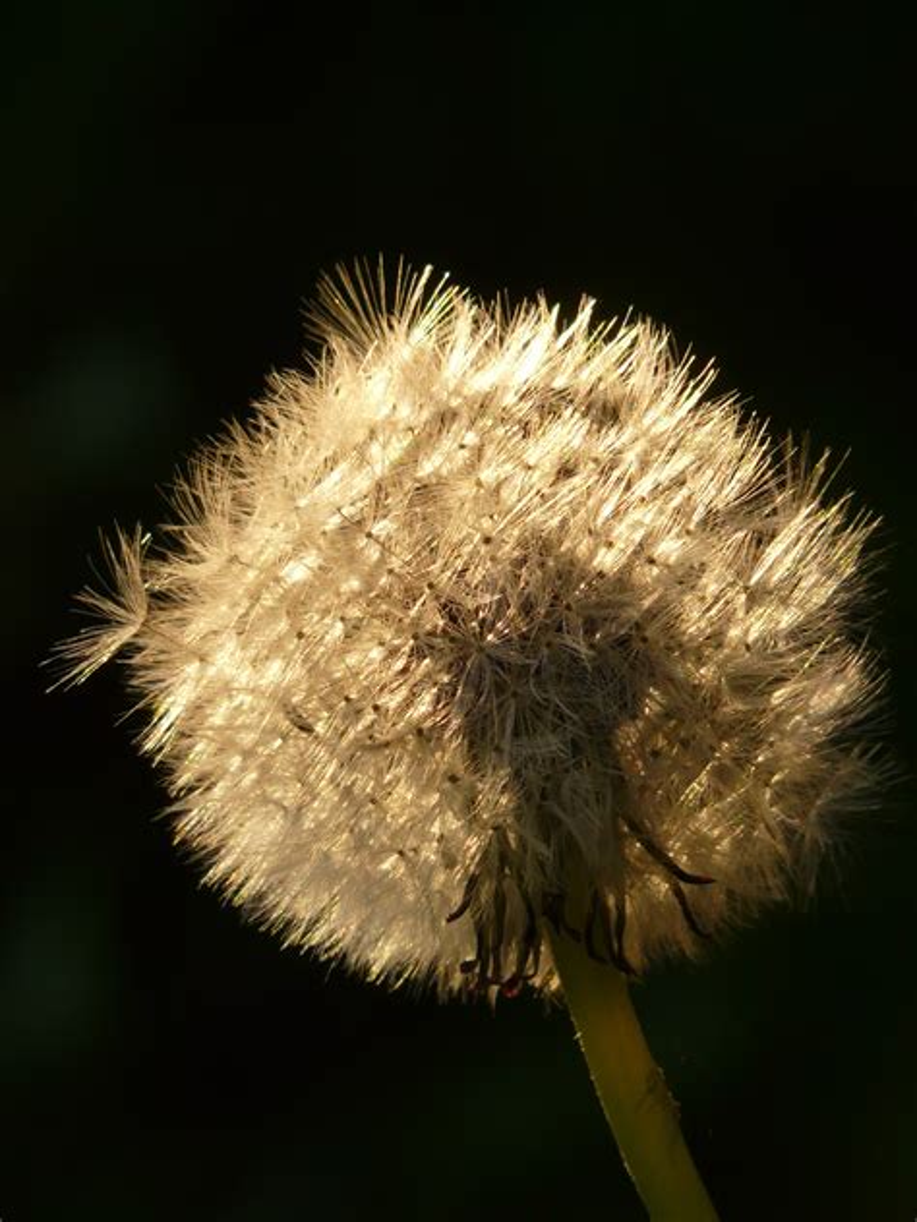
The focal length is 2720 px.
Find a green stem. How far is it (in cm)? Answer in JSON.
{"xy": [631, 1087], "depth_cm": 16.4}
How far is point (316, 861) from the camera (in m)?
0.179
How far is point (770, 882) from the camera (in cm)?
18.1
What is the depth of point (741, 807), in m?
0.178
